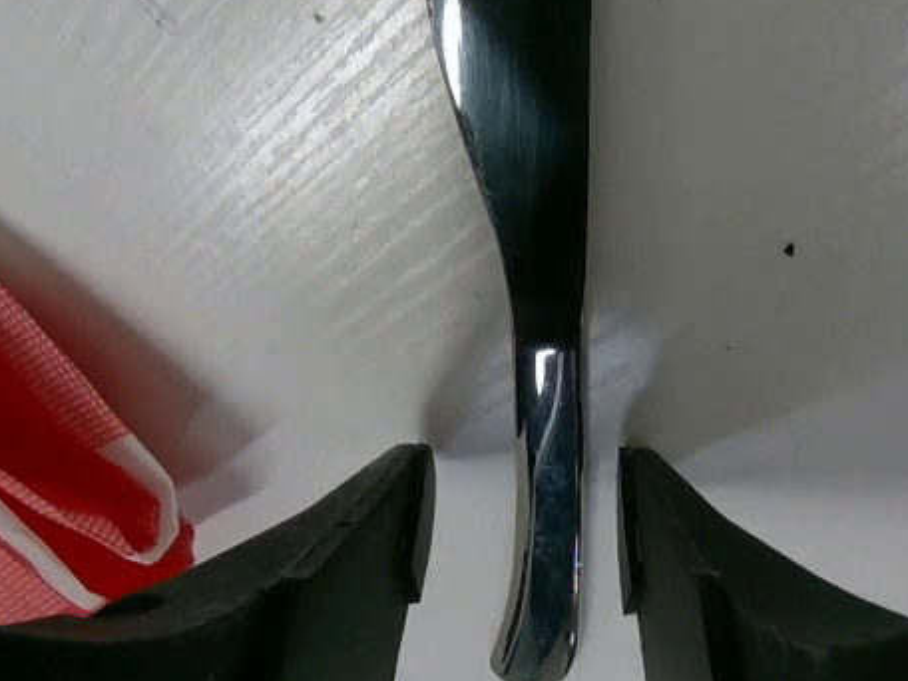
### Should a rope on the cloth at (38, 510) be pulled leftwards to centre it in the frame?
no

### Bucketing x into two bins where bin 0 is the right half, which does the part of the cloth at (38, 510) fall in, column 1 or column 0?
column 1

